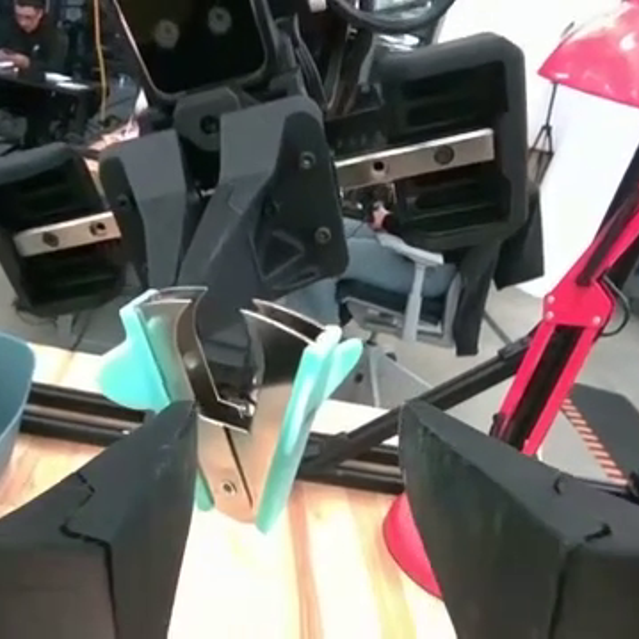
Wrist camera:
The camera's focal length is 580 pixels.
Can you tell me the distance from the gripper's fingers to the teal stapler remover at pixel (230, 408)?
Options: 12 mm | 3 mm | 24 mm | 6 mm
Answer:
24 mm
